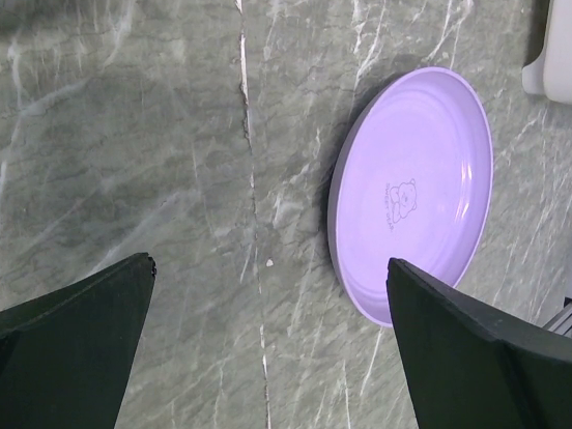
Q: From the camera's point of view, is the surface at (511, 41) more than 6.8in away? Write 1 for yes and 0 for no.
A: 1
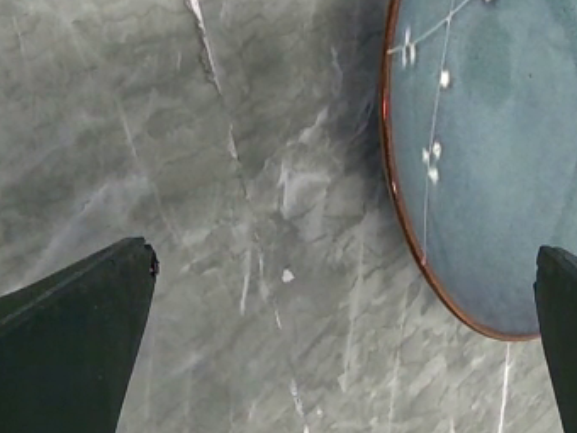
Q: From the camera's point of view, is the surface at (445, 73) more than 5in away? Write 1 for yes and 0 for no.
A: 1
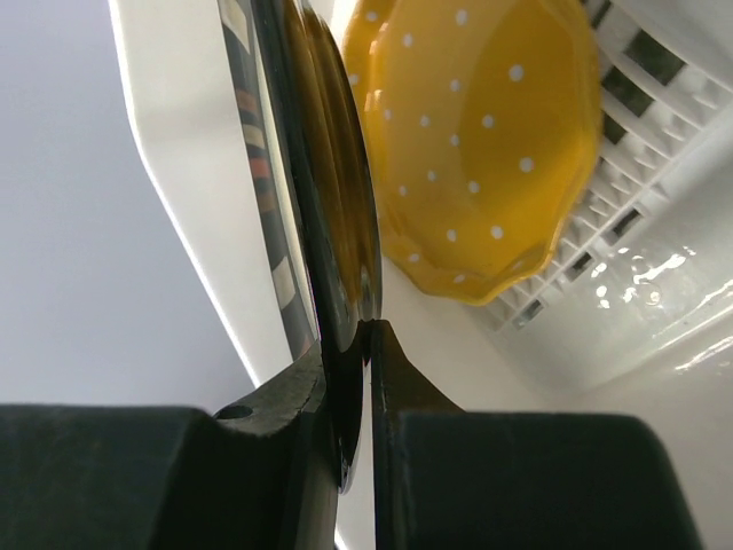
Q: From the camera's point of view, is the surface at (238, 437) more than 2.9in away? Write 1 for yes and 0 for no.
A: 0
